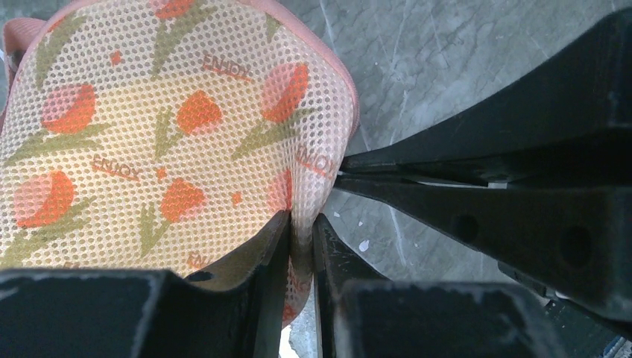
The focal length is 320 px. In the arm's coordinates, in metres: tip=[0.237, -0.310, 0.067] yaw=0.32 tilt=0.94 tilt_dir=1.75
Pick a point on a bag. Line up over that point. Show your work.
Bag: pixel (180, 115)
Going straight down, the gripper lands at: (301, 218)
Offset right in the image ≈ -0.056 m
Offset up in the image ≈ 0.048 m
Image right, in the arm's axes = (cos(yaw), sin(yaw)) = (cos(0.32), sin(0.32)) = (0.949, 0.315)
Image up, in the arm's axes = (-sin(yaw), cos(yaw)) = (-0.315, 0.949)
Move = offset right × image right + offset up × image up = -0.056 × (0.949, 0.315) + 0.048 × (-0.315, 0.949) = (-0.068, 0.028) m
Goal = tip + move = (0.237, -0.310) + (-0.068, 0.028) = (0.169, -0.282) m
Distance to move = √((-0.068)² + 0.028²) = 0.074 m
Lined up before moving (within 0.02 m)? 0.074 ≥ 0.02, so no
